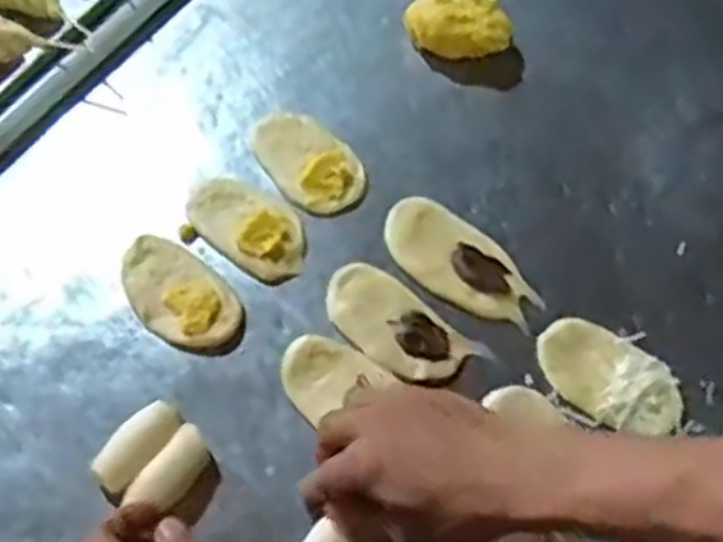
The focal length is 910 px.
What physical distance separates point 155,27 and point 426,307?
30.5 centimetres

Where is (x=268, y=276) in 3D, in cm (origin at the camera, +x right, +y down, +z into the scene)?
(-6.3, 0.4, 61.1)

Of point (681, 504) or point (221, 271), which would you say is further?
point (221, 271)

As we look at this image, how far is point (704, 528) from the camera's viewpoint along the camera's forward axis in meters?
0.400

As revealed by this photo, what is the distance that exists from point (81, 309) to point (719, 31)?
19.78 inches

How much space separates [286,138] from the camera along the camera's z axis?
0.645 m

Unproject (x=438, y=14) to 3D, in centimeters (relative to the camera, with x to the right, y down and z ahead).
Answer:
(5.5, -18.3, 66.3)

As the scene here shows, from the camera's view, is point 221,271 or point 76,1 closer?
point 221,271

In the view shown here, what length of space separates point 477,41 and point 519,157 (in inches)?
3.56

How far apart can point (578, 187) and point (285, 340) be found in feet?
0.763

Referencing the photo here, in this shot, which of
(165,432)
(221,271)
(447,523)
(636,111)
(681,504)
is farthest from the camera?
(636,111)

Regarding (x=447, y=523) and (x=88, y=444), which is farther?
(x=88, y=444)

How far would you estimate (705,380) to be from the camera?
0.587m

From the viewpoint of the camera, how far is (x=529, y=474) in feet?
1.446

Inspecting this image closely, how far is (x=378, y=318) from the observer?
1.929ft

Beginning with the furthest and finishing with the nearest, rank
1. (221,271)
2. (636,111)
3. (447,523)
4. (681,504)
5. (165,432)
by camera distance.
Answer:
(636,111)
(221,271)
(165,432)
(447,523)
(681,504)

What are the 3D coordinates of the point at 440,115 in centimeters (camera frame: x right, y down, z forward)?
(5.7, -11.3, 67.3)

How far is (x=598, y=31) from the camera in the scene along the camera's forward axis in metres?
0.696

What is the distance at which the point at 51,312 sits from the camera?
1.982ft

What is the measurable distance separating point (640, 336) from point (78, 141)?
415 millimetres

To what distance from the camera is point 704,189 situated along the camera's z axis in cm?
64.2

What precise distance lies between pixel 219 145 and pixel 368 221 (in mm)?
124

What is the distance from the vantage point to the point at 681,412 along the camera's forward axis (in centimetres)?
57.3
